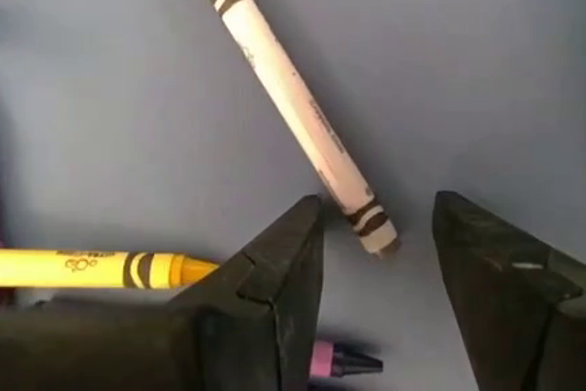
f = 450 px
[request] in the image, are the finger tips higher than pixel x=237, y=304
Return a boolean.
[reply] true
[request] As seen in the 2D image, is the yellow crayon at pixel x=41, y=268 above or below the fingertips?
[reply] below
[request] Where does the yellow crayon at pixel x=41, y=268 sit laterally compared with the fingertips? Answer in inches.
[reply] left: 3in
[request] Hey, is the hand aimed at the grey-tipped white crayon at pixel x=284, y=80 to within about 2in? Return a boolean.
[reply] true
